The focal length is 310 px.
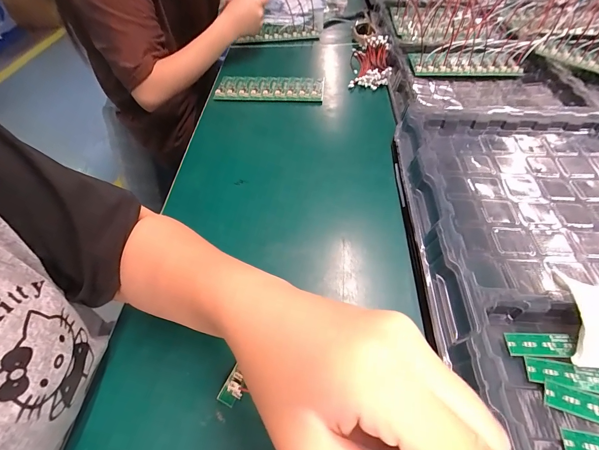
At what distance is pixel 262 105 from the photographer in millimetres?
552

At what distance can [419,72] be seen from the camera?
1.864 feet

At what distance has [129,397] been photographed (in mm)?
261

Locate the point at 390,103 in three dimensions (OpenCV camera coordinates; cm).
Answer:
(15.8, -21.3, 53.3)

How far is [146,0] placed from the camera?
1.844ft

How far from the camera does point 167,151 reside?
2.548 feet

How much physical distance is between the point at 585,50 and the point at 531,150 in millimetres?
336

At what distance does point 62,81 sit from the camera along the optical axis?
3.693 feet

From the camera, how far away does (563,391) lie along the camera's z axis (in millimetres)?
221

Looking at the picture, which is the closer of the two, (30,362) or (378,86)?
(30,362)

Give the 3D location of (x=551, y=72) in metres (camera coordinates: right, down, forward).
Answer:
(0.452, -0.274, 0.548)

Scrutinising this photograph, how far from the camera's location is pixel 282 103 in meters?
0.544

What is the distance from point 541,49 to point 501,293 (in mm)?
549

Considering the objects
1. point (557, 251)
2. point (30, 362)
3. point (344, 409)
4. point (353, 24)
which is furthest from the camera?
point (353, 24)

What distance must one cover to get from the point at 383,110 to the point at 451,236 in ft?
1.082

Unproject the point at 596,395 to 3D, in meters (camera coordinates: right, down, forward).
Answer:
(0.213, 0.122, 0.219)

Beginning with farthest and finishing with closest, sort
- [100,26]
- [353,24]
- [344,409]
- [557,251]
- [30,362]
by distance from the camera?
1. [353,24]
2. [100,26]
3. [557,251]
4. [30,362]
5. [344,409]

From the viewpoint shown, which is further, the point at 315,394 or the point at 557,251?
the point at 557,251

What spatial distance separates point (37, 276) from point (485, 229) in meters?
0.386

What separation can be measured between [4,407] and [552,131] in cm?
59.9

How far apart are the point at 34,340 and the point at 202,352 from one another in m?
0.125

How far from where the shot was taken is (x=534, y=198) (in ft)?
1.119

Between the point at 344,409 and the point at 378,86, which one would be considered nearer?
the point at 344,409
